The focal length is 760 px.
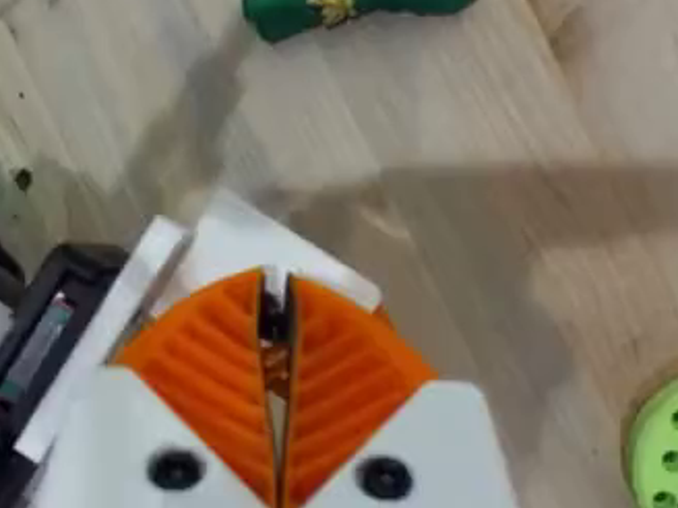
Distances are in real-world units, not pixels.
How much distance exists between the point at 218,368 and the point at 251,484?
0.100 feet

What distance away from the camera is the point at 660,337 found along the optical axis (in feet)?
1.189

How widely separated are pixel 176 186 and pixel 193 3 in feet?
0.297

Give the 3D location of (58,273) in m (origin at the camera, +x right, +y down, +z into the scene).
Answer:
(-0.072, 0.005, 0.189)

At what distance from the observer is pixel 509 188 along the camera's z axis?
0.364 meters

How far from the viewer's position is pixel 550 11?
35.6 cm

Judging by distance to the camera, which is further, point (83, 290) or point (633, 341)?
point (633, 341)

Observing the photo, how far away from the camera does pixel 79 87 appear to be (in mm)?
380

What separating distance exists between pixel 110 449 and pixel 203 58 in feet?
0.953

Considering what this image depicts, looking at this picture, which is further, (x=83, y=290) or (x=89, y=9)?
(x=89, y=9)

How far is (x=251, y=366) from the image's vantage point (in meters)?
0.142

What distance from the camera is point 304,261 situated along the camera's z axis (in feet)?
0.707

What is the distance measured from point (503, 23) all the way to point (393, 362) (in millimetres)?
259

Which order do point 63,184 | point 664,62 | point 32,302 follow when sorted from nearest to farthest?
point 32,302 → point 664,62 → point 63,184

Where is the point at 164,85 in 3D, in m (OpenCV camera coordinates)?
(-0.088, -0.085, 0.376)

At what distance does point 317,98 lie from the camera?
1.211 ft

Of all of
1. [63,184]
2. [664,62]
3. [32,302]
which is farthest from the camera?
[63,184]

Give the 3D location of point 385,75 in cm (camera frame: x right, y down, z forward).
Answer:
(2.1, -8.5, 36.5)

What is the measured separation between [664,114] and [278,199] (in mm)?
179

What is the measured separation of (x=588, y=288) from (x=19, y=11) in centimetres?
31.4

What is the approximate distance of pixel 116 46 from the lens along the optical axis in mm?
377

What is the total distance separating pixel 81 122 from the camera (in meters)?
0.381
